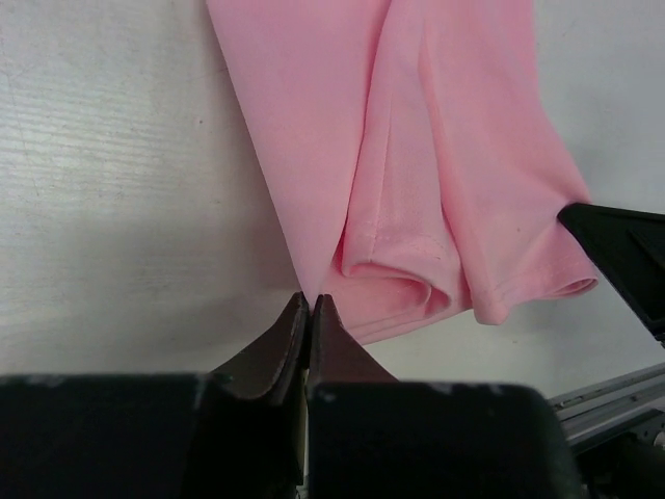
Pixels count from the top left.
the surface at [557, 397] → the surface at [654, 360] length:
0.18 meters
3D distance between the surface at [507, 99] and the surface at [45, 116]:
0.24 meters
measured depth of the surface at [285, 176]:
0.18 meters
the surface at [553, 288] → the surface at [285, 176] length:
0.17 meters
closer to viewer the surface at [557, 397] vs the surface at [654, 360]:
the surface at [557, 397]
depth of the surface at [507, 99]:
0.24 meters
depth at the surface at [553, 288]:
0.24 meters
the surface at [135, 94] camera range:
0.16 meters
